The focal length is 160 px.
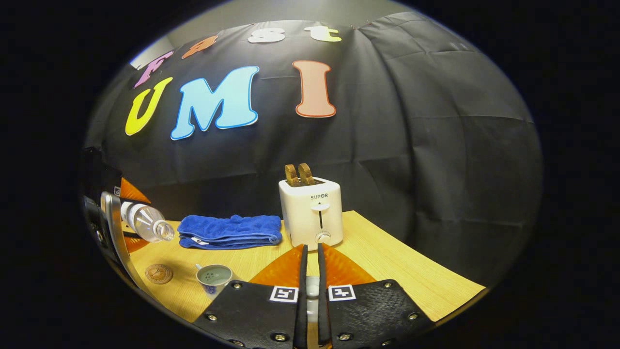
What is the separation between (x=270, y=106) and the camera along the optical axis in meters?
0.474

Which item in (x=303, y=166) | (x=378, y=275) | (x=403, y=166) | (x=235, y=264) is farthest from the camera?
(x=403, y=166)

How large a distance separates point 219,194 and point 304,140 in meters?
0.366

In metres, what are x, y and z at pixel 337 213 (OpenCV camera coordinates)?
(0.056, 0.083, 0.315)

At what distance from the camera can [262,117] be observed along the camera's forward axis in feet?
1.545

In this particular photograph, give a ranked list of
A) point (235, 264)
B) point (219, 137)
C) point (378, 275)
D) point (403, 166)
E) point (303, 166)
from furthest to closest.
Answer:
1. point (403, 166)
2. point (219, 137)
3. point (303, 166)
4. point (235, 264)
5. point (378, 275)

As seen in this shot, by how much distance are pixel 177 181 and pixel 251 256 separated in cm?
41.2

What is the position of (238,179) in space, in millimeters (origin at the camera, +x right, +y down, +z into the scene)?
(-242, 4, 474)

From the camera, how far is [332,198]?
0.305 m

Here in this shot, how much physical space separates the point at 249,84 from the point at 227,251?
0.616 metres

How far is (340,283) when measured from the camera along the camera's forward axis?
0.224 feet

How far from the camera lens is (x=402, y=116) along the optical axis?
1.519 ft

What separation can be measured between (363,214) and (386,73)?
2.327ft

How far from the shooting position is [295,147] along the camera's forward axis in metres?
0.518

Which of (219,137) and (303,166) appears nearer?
(303,166)

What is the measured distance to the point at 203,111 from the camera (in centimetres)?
40.8

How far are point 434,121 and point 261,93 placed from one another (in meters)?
0.613

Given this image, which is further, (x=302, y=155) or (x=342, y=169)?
(x=342, y=169)

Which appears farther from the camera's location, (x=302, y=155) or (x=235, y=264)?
(x=302, y=155)

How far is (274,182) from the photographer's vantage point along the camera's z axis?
0.511 metres

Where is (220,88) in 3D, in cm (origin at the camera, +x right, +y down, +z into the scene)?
(-34.2, -38.4, 41.3)

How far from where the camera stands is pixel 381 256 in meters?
0.252

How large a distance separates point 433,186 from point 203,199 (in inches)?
30.70
